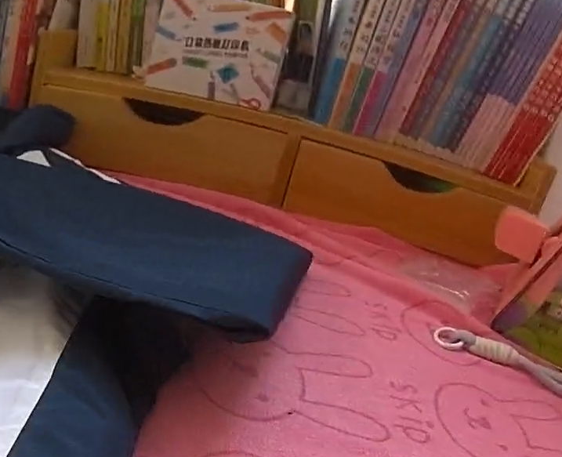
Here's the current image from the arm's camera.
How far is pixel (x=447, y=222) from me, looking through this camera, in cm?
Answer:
Roughly 52.7 centimeters.
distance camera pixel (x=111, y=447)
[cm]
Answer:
Somewhere near 19.6 centimeters.
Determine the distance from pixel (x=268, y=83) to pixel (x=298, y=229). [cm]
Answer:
roughly 12.9 centimeters
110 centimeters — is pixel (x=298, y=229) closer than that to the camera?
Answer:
Yes.
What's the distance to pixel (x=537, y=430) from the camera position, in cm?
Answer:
Close to 31.1 centimeters.
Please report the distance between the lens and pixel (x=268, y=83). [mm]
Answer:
499 millimeters.
